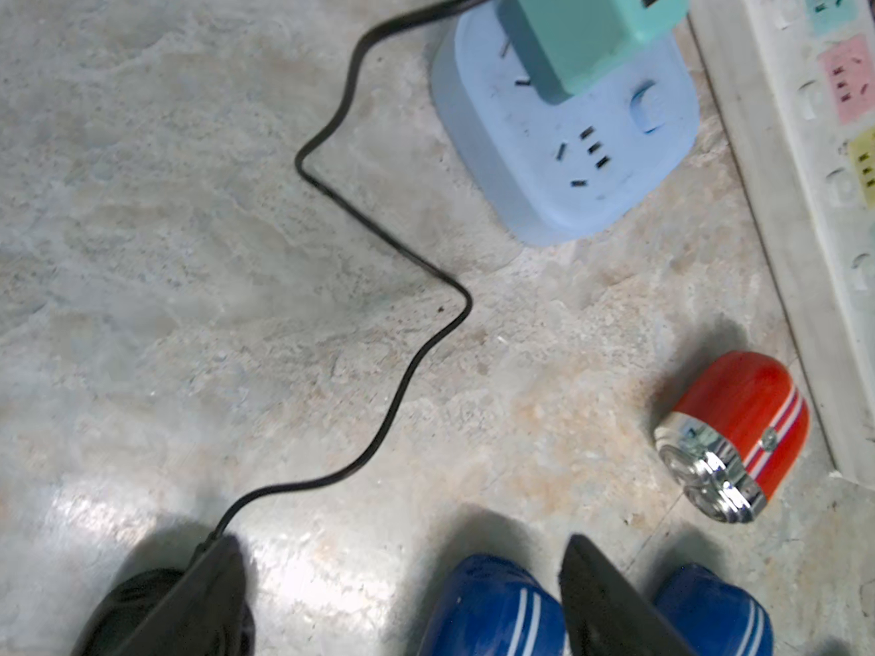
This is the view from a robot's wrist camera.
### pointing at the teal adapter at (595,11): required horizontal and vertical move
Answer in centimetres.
5.6 centimetres to the right, then 9.9 centimetres up.

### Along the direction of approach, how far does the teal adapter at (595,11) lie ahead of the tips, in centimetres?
8.9 centimetres.

